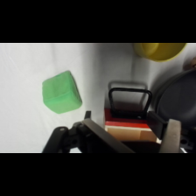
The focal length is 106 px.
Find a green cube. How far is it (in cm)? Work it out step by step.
Pixel: (62, 93)
Endpoints: (43, 100), (77, 87)
Size in pixels = √((77 − 43)² + (100 − 87)²) = 36 px
Real size ≈ 8.7 cm
Distance from the camera = focal length × real size / size in pixels = 106 × 8.7 / 36 = 25.6 cm
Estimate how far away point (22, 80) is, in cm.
28.3
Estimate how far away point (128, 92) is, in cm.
28.6
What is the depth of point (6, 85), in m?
0.29
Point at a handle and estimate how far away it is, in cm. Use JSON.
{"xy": [129, 101], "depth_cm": 29.4}
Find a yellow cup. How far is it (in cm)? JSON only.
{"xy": [159, 49], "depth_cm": 24.1}
